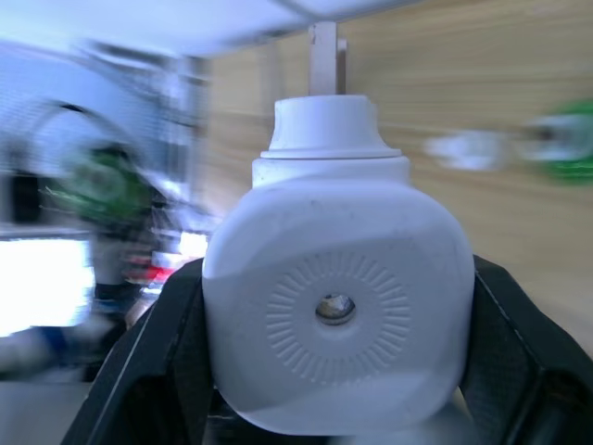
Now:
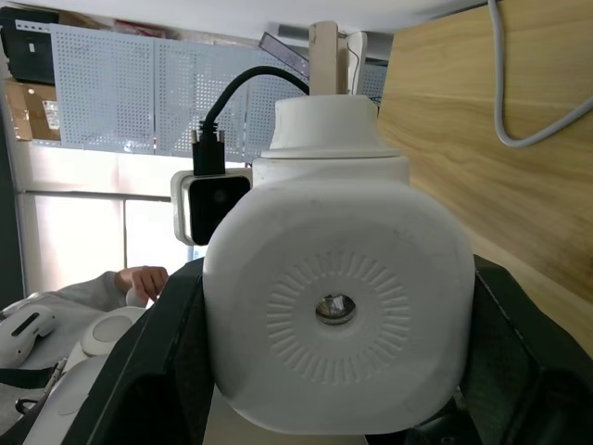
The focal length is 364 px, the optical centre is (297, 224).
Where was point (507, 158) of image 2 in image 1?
hidden
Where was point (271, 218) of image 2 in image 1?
moved
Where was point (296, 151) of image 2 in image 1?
moved
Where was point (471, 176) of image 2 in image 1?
hidden
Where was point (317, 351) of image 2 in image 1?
moved
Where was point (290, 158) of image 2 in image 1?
moved
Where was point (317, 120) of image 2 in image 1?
moved
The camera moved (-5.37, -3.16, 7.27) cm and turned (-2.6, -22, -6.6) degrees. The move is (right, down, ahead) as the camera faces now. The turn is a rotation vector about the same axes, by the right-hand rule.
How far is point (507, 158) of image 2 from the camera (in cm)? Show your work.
In image 1: hidden, so can't triangulate
Depth ≈ 36.1 cm
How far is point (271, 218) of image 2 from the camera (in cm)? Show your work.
In image 1: it moved, so can't triangulate
Depth ≈ 7.1 cm
